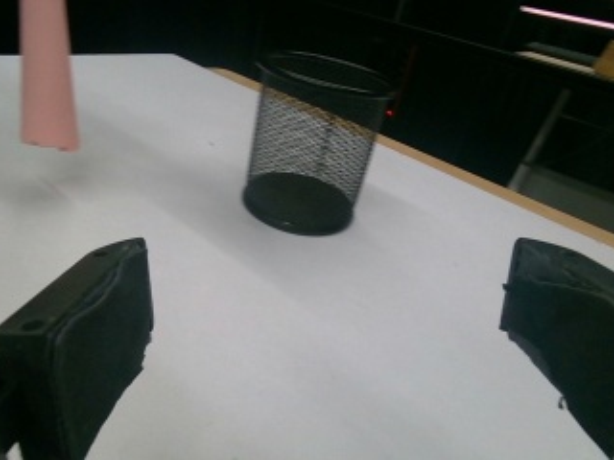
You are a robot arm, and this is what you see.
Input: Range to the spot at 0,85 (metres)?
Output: 0.380 metres
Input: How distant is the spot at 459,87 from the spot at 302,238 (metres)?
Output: 1.631 metres
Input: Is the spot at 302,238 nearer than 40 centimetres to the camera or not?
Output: yes
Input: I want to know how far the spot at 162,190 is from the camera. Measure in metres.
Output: 0.286 metres
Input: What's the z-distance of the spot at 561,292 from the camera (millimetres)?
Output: 81 millimetres
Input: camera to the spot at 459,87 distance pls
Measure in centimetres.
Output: 167.3 centimetres
